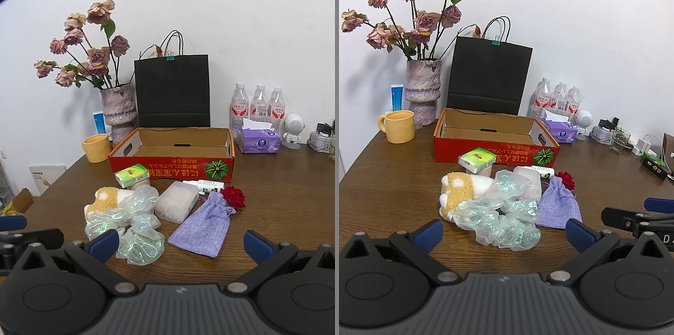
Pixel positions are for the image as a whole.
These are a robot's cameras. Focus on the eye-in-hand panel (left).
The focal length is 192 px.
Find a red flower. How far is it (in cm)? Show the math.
Position in the image: (233, 197)
Opposite edges: (225, 186), (243, 207)
Apparent size = sqrt((243 - 225)^2 + (207 - 186)^2) = 28 px
Real size ≈ 6.0 cm
Depth = focal length * real size / apparent size = 192 * 6.0 / 28 = 41.1 cm
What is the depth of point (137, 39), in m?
0.579
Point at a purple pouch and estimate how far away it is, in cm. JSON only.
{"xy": [202, 229], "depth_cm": 34.4}
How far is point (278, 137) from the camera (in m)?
0.571
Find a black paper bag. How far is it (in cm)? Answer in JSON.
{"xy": [172, 90], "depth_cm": 58.1}
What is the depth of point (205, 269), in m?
0.286
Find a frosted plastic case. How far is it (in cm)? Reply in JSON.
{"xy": [176, 201], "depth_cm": 36.4}
